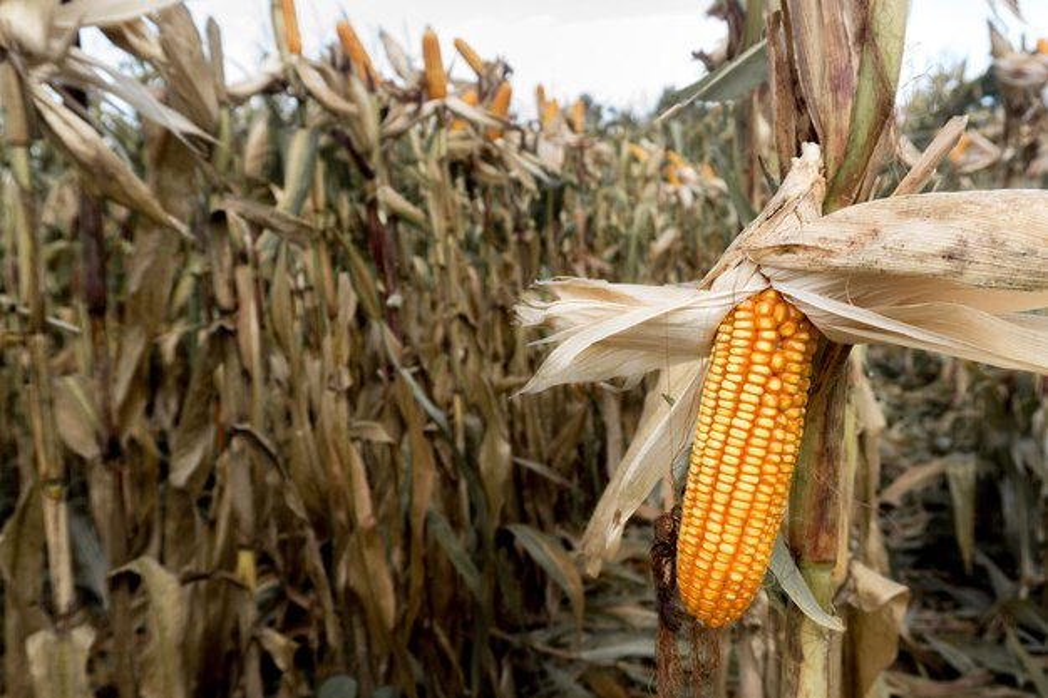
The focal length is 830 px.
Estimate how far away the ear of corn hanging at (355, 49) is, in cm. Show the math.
Edge pixels: (338, 21), (375, 87)
Actual span ≈ 23.7 cm
Span in the image = √((375 − 338)² + (87 − 21)²) = 76 px
Depth = focal length × actual span / span in the image = 830 × 23.7 / 76 = 258.8 cm
